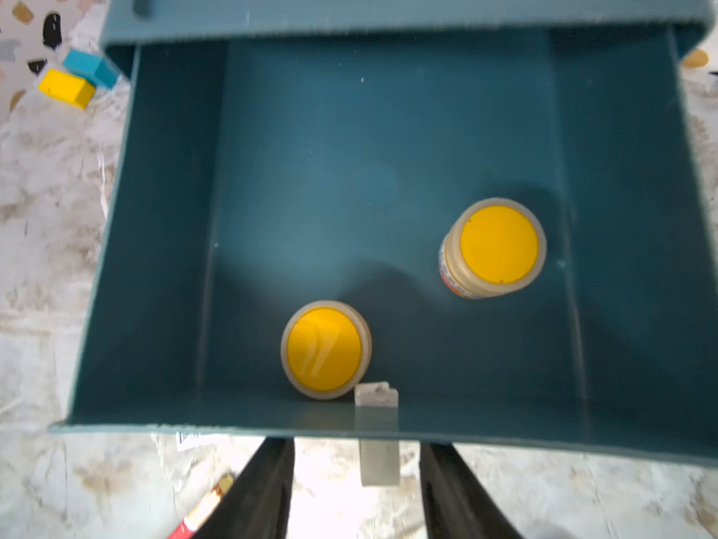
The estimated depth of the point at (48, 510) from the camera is 0.281 metres.
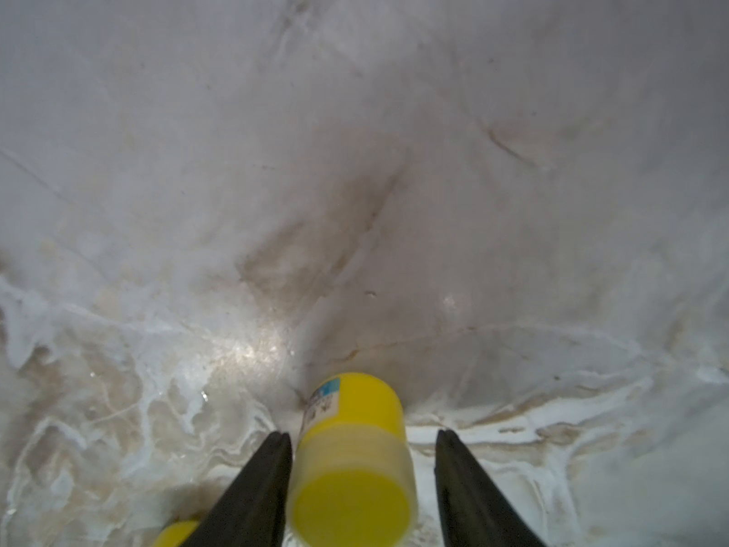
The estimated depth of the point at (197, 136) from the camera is 0.081 metres.
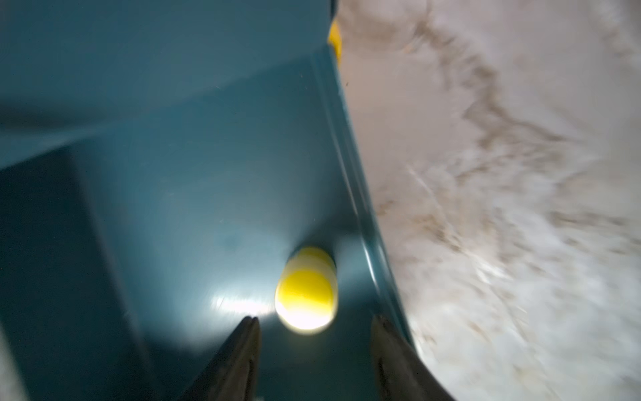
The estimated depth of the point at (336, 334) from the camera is 0.153 metres.
